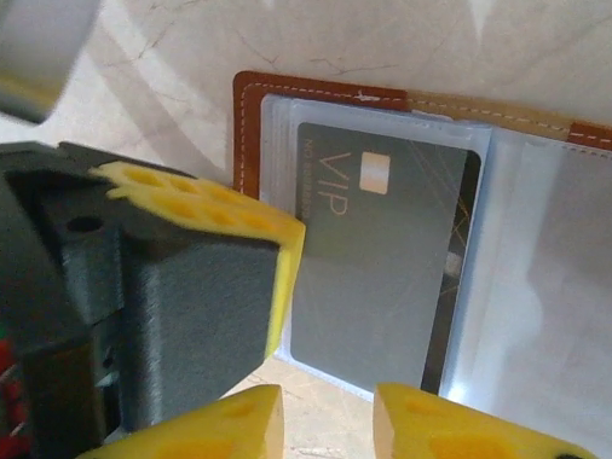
The actual distance between the surface at (x=344, y=213) and the surface at (x=205, y=418) is close to 7.9 cm.
In this photo, of the surface at (x=301, y=301) and the surface at (x=406, y=204), the more distant one is the surface at (x=301, y=301).
Out of the surface at (x=344, y=213) and the surface at (x=205, y=418), closest to the camera is the surface at (x=205, y=418).
